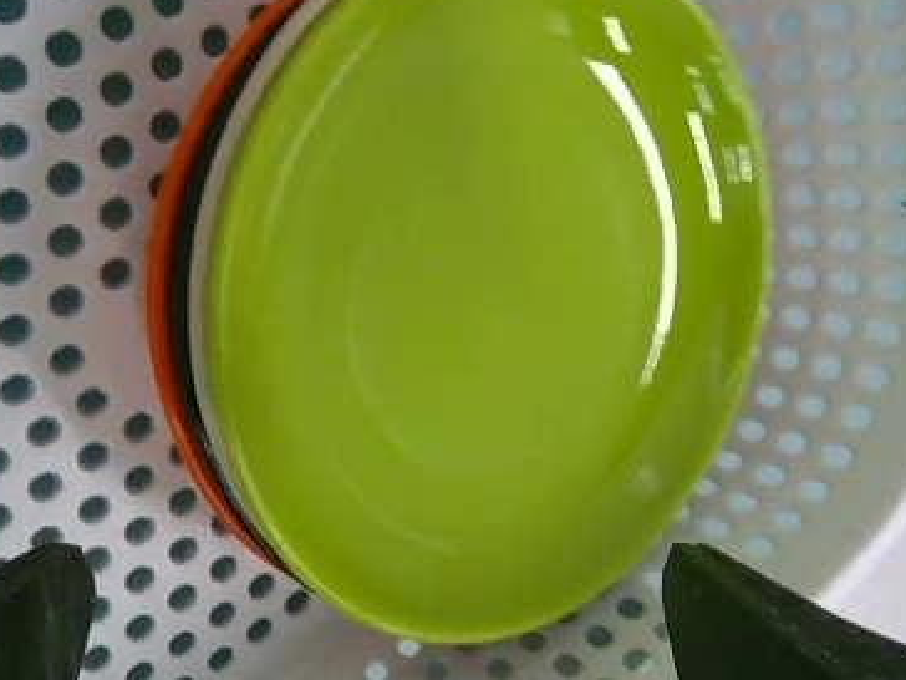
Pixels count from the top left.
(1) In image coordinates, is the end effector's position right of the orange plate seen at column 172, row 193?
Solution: Yes.
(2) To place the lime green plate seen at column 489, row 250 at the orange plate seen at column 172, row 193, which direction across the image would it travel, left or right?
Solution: Left.
